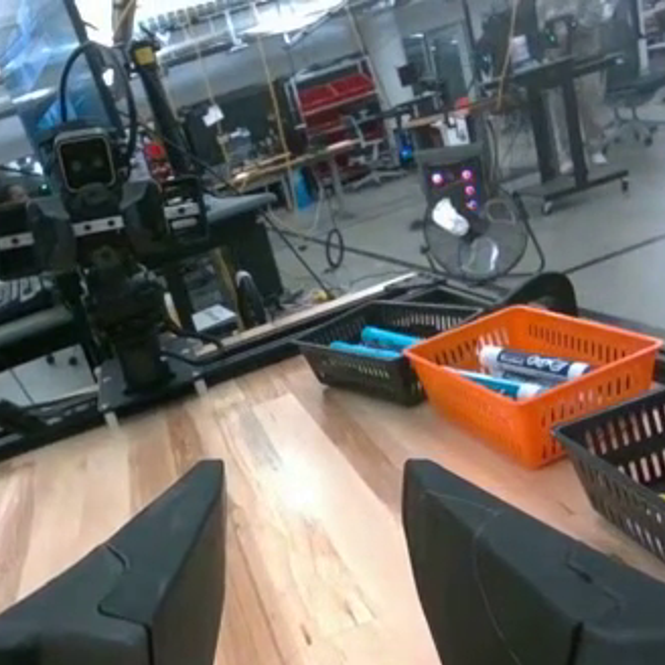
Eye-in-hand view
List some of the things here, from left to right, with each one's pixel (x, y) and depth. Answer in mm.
office chair: [376, 157]; 4259 mm
blue marker: [378, 337]; 651 mm
black plastic basket: [396, 380]; 558 mm
black fan: [473, 246]; 3590 mm
orange plastic basket: [623, 359]; 404 mm

